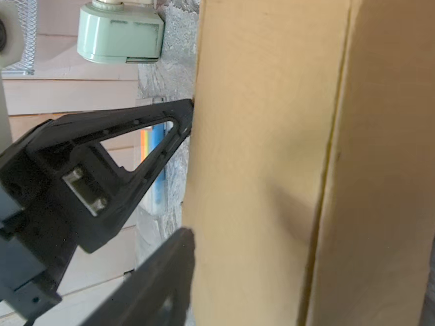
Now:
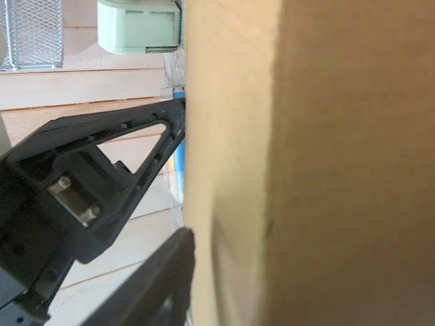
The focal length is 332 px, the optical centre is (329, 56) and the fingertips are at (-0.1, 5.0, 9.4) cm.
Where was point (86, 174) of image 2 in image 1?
[95, 167]
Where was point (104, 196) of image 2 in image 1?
[111, 189]
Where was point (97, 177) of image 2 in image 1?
[105, 171]
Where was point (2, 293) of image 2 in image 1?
[21, 272]
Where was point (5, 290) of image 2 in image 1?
[25, 269]
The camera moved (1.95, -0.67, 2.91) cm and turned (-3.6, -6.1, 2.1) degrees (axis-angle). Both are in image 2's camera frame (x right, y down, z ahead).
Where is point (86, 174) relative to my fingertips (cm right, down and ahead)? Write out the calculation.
In image 1: (95, 167)
Lens distortion: small
Without the rotation = (95, 167) rotated by (3.6, 6.1, -2.1) degrees = (151, 145)
Disparity in x = 151 - 86 = 65 px
Pixels from centre = 151 - 329 = -178 px
Depth = (focal length · move right - pixels from centre · move ahead) / disparity = (332 · 1.95 - (-178) · 2.91) / 65 = (647.4 - (-517.98)) / 65 = 1165.38 / 65 = 17.9 cm
Right of the camera ≈ -13.1 cm
Down from the camera ≈ 5.9 cm
From the fingertips = (right, down, depth) - fingertips = (-13.1, 5.9, 17.9) - (-0.1, 5.0, 9.4) = (-13.0, 0.9, 8.5) cm
Between the fingers? no
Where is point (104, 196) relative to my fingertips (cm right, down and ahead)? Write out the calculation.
In image 1: (111, 189)
Lens distortion: small
Without the rotation = (111, 189) rotated by (3.6, 6.1, -2.1) degrees = (167, 165)
Disparity in x = 167 - 104 = 63 px
Pixels from centre = 167 - 329 = -162 px
Depth = (focal length · move right - pixels from centre · move ahead) / disparity = (332 · 1.95 - (-162) · 2.91) / 63 = (647.4 - (-471.42)) / 63 = 1118.82 / 63 = 17.8 cm
Right of the camera ≈ -12.1 cm
Down from the camera ≈ 7.1 cm
From the fingertips = (right, down, depth) - fingertips = (-12.1, 7.1, 17.8) - (-0.1, 5.0, 9.4) = (-12.0, 2.1, 8.4) cm
Between the fingers? no
